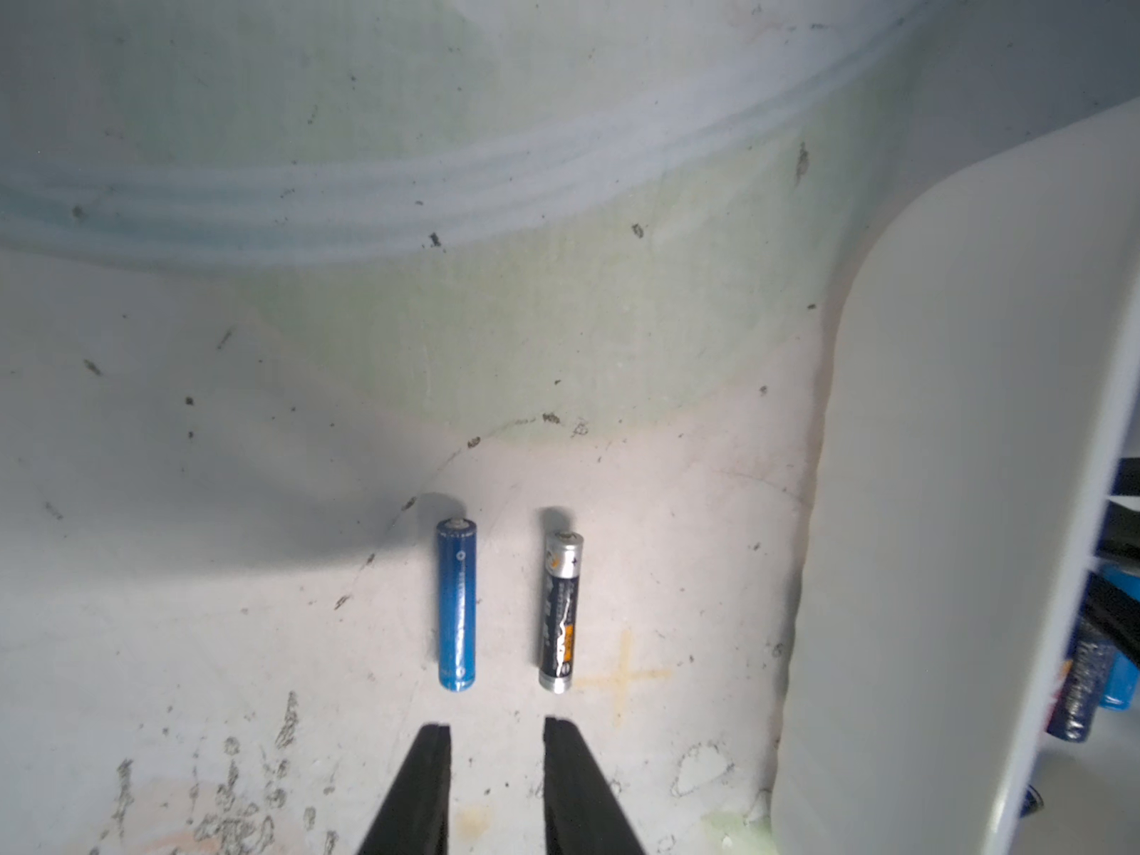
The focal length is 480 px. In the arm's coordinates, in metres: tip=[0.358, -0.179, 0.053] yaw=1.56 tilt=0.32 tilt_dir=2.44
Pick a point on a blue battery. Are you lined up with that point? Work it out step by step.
Blue battery: at (457, 532)
Going straight down, the gripper lands at: (473, 626)
Error right in the picture ≈ -0.004 m
Error up in the picture ≈ 0.024 m
Picture right, in the arm's axes = (cos(yaw), sin(yaw)) = (cos(1.56), sin(1.56)) = (0.011, 1.000)
Picture up, in the arm's axes = (-sin(yaw), cos(yaw)) = (-1.000, 0.011)
Move = error right · picture right + error up · picture up = -0.004 · (0.011, 1.000) + 0.024 · (-1.000, 0.011) = (-0.024, -0.004) m
Target = tip + move = (0.358, -0.179) + (-0.024, -0.004) = (0.334, -0.183) m
Length of the move = √((-0.024)² + (-0.004)²) = 0.024 m
Lined up (within 0.02 m)? 0.024 ≥ 0.02, so no
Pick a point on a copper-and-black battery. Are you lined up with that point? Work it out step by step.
Copper-and-black battery: at (566, 541)
Going straight down, the gripper lands at: (473, 626)
Error right in the picture ≈ 0.025 m
Error up in the picture ≈ 0.020 m
Picture right, in the arm's axes = (cos(yaw), sin(yaw)) = (cos(1.56), sin(1.56)) = (0.011, 1.000)
Picture up, in the arm's axes = (-sin(yaw), cos(yaw)) = (-1.000, 0.011)
Move = error right · picture right + error up · picture up = 0.025 · (0.011, 1.000) + 0.020 · (-1.000, 0.011) = (-0.020, 0.025) m
Target = tip + move = (0.358, -0.179) + (-0.020, 0.025) = (0.338, -0.154) m
Length of the move = √((-0.020)² + 0.025²) = 0.032 m
Lined up (within 0.02 m)? 0.032 ≥ 0.02, so no
